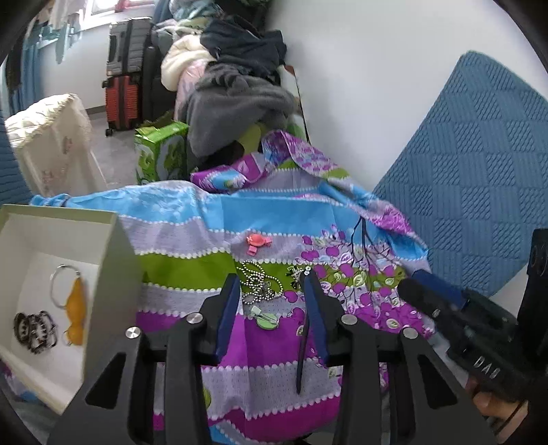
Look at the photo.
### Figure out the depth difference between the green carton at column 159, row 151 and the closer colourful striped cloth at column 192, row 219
It's 29.3 cm farther away.

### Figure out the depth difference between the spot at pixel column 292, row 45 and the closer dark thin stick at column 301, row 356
It's 52.4 cm farther away.

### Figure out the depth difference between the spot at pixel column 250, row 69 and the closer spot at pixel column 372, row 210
It's 14.9 cm farther away.

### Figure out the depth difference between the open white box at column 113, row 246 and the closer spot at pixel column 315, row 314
It's 4.9 cm farther away.

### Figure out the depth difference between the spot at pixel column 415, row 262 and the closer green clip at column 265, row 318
It's 10.4 cm farther away.

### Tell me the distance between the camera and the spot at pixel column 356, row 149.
That's 56.8 cm.

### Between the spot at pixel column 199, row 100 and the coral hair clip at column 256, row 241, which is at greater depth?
The spot at pixel column 199, row 100 sits farther back.

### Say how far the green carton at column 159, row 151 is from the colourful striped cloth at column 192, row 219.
Close to 44.6 cm.

